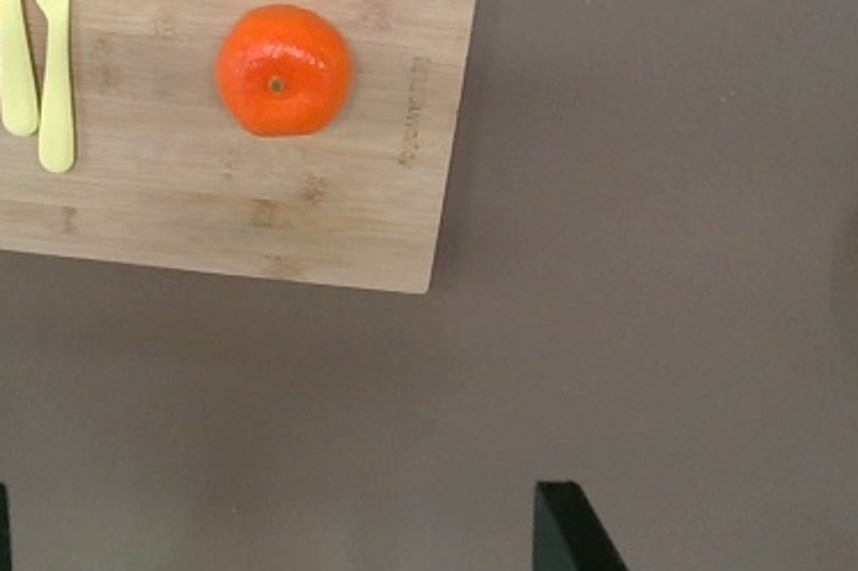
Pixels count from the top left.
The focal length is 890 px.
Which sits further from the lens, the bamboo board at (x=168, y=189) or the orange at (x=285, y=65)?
the bamboo board
